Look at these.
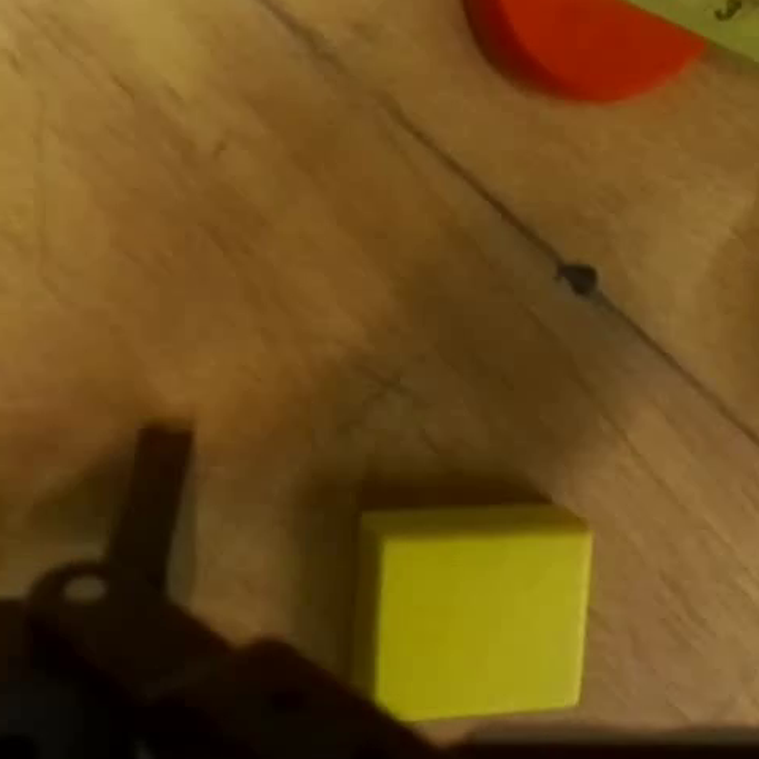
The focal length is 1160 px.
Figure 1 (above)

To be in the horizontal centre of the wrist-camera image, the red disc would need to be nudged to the left.
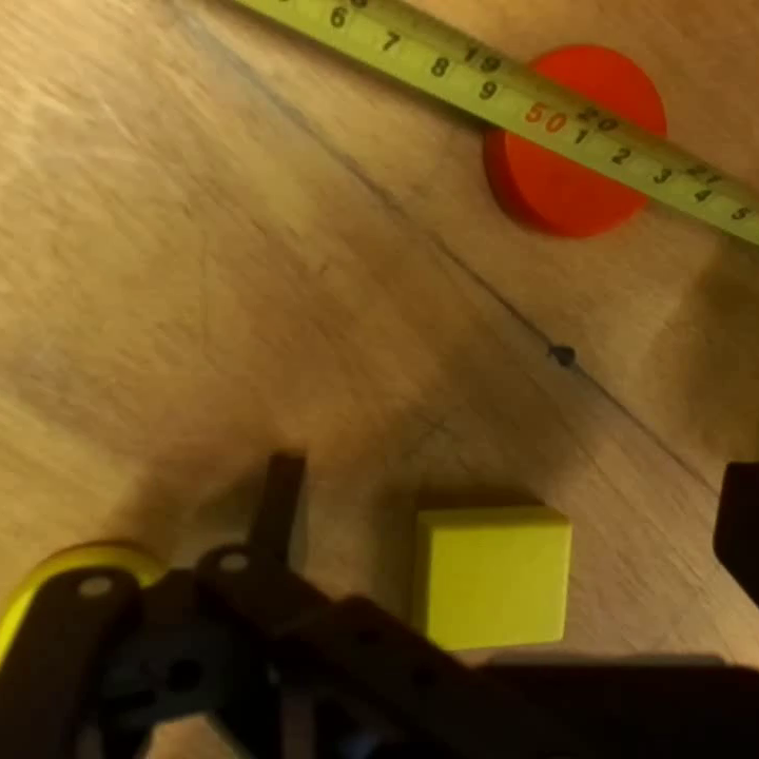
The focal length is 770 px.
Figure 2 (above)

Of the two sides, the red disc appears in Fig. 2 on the right.
